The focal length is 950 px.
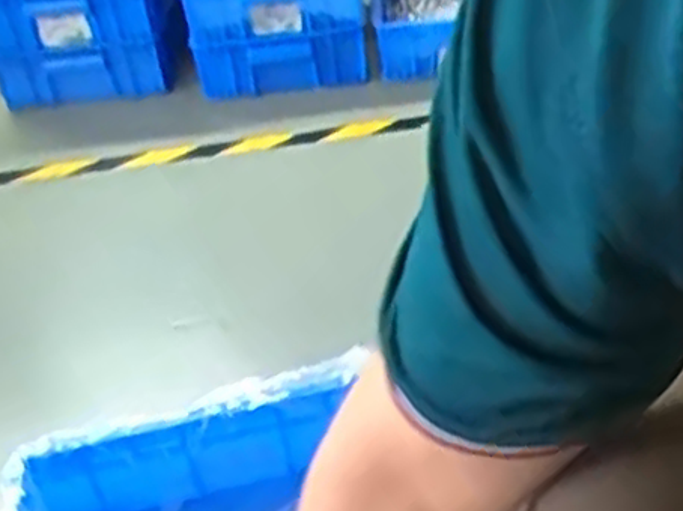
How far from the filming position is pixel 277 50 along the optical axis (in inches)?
64.60

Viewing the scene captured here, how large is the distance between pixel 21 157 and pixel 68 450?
3.237 feet

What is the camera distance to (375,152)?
1.698m

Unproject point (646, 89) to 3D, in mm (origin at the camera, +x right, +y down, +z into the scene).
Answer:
(70, -38, 216)

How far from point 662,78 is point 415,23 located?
151.6cm

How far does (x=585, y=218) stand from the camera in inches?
9.55

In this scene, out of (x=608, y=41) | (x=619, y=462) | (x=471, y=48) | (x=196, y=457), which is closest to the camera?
(x=608, y=41)

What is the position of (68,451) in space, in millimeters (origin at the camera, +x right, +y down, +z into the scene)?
(-262, 189, 934)

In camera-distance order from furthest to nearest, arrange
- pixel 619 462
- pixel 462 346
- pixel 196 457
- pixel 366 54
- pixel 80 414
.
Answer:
pixel 80 414, pixel 366 54, pixel 196 457, pixel 619 462, pixel 462 346

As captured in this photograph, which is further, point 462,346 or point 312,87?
point 312,87

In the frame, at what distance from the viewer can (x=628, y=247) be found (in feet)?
0.798

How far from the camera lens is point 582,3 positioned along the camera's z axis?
225 mm

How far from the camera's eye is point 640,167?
8.89 inches

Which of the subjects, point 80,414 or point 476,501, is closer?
point 476,501

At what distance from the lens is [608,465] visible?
36.5 cm

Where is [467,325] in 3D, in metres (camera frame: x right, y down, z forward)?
(0.042, 0.023, 0.313)

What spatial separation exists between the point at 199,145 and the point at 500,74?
147.9 cm

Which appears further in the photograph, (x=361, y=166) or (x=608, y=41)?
(x=361, y=166)

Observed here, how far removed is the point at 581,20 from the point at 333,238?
60.41 inches

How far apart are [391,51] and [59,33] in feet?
1.978

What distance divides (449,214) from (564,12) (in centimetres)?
8.2

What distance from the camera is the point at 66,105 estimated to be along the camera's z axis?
6.270ft

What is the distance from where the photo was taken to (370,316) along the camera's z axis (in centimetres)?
190.6
